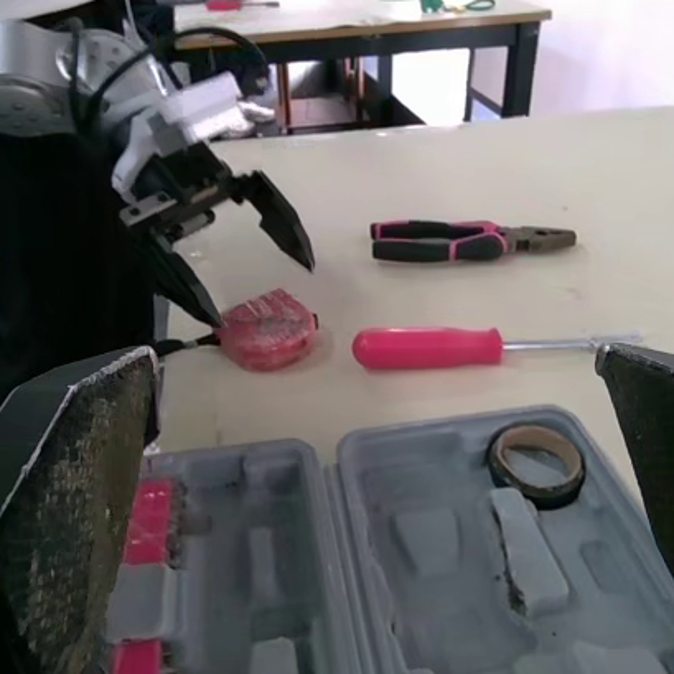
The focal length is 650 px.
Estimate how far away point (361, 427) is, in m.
0.33
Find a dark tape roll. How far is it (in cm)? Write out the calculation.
Position in the image: (529, 435)
Edges: (494, 440), (580, 488)
Apparent span = √((580 - 494)² + (488 - 440)²) = 98 px
True span ≈ 4.2 cm
Depth = focal length · true span / apparent span = 650 · 4.2 / 98 = 27.9 cm
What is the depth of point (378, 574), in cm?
23.8
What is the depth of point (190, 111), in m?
0.34
